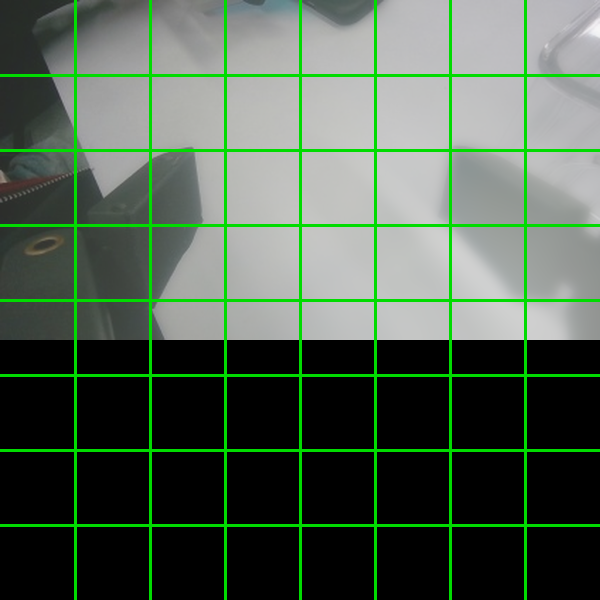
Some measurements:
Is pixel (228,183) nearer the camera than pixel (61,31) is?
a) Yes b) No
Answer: a) Yes
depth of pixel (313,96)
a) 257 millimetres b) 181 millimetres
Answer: b) 181 millimetres
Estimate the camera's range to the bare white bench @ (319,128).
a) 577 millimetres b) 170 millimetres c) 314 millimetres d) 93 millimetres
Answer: b) 170 millimetres
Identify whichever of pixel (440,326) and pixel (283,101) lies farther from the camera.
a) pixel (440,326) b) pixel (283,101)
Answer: b) pixel (283,101)
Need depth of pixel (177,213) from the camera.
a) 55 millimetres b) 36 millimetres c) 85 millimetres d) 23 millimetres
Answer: c) 85 millimetres
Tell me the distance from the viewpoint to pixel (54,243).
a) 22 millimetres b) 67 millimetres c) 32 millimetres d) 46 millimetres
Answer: b) 67 millimetres
